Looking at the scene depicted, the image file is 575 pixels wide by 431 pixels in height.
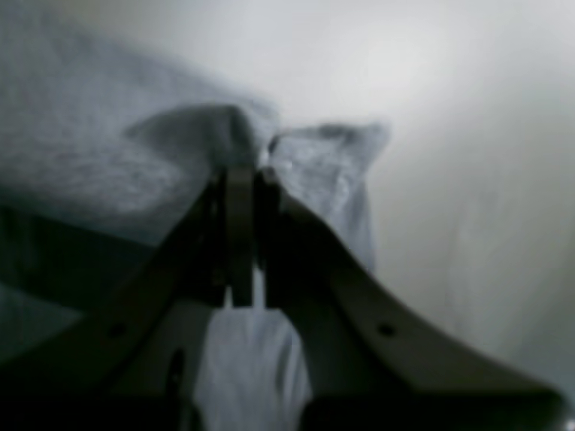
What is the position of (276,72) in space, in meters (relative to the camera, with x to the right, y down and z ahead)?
(-0.008, -0.095, 0.218)

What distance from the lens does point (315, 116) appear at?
0.753ft

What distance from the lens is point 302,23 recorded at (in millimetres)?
227

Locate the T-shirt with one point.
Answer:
(205, 137)

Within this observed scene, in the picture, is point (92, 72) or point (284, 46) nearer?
point (92, 72)

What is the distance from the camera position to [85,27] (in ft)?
0.548

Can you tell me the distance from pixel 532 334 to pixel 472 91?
0.771 ft

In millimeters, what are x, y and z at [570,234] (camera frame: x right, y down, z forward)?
(278, 19, 353)

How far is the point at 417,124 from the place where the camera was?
0.271 metres

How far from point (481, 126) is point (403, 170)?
0.309 ft

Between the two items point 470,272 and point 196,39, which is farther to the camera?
point 470,272

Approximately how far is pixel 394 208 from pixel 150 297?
0.229 metres

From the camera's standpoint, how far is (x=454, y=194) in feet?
0.951

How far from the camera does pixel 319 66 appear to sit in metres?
0.232

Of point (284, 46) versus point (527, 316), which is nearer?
point (284, 46)

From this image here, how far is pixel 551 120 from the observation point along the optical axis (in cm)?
33.7

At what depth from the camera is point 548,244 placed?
1.118 ft

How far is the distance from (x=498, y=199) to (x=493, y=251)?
46mm
